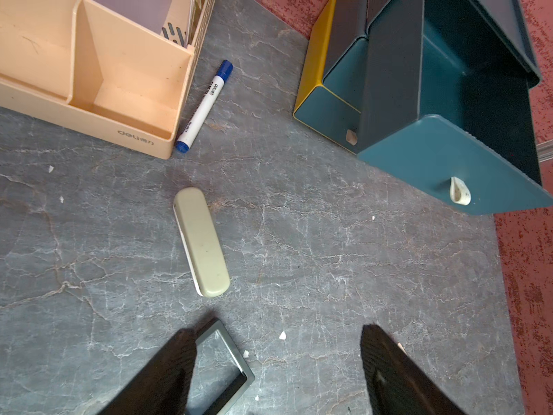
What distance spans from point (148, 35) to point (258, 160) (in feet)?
0.565

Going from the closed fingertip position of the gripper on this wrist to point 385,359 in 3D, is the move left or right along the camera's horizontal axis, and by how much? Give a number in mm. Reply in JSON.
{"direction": "right", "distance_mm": 34}

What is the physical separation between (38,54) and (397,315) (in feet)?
1.750

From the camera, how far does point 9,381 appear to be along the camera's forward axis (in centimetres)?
17.9

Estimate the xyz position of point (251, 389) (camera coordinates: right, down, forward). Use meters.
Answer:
(-0.028, 0.186, 0.256)

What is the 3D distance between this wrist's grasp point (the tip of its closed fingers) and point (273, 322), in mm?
204

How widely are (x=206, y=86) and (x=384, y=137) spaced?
0.250 meters

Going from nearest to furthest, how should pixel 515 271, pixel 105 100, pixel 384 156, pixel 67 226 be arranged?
pixel 384 156
pixel 67 226
pixel 105 100
pixel 515 271

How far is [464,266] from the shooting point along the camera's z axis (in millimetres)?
505

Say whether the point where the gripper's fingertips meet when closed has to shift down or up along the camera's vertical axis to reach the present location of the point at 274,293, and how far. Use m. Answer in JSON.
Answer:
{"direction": "down", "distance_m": 0.050}

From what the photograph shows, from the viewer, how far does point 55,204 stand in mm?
216

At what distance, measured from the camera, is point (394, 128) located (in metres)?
0.166

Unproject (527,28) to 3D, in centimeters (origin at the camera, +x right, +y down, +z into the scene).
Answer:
(28.9, -19.3, 26.3)

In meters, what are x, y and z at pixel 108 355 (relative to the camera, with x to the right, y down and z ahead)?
(-0.149, 0.123, 0.208)

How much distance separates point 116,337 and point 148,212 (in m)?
0.112

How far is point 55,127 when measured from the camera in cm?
22.8

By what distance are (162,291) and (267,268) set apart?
0.119 m

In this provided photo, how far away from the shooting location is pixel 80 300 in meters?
0.208

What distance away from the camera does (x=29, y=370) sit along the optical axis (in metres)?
0.185

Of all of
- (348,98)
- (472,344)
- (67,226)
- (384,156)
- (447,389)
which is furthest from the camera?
(472,344)

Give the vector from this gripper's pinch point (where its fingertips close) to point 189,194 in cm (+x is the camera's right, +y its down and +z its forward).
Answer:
(-8.9, -6.2, 14.0)

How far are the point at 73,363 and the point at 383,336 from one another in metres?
0.250

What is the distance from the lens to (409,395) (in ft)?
0.208

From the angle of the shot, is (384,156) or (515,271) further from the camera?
(515,271)

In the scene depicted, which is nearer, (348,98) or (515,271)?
(348,98)

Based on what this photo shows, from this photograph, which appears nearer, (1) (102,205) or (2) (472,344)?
(1) (102,205)

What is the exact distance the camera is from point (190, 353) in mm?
92
